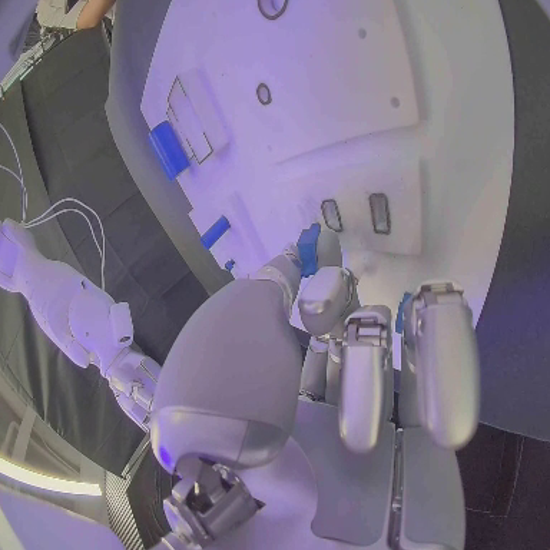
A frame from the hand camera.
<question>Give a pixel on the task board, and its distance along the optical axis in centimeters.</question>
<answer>(318, 88), 8.8 cm</answer>
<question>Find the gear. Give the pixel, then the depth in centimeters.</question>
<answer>not visible</answer>
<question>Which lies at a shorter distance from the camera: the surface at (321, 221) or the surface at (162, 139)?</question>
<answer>the surface at (321, 221)</answer>
